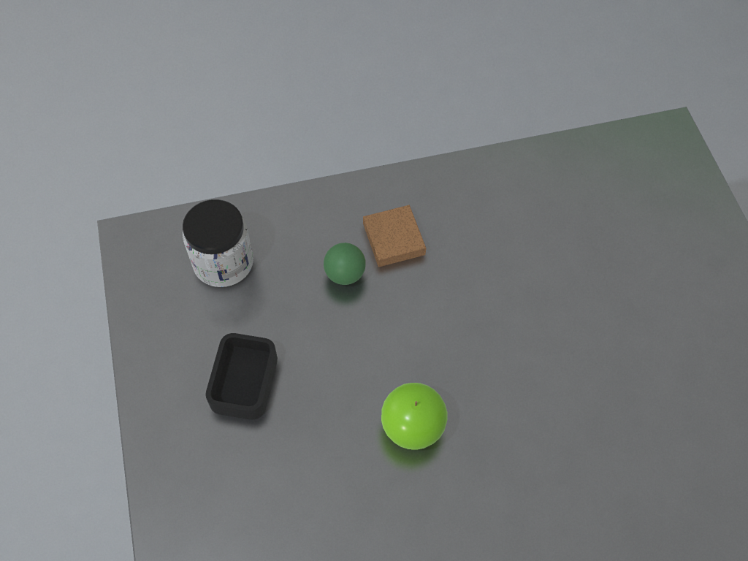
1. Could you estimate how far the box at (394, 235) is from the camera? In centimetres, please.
120.3 centimeters
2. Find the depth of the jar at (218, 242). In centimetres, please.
110.1 centimeters
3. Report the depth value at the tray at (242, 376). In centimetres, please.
111.9 centimeters
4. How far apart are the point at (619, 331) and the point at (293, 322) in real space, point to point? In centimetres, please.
43.4 centimeters
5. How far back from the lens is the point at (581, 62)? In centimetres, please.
251.7 centimeters
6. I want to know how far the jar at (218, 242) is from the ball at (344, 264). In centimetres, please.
16.6 centimeters
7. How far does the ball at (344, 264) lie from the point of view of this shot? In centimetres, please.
114.3 centimeters
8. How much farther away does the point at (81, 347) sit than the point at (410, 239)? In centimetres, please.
87.0 centimeters
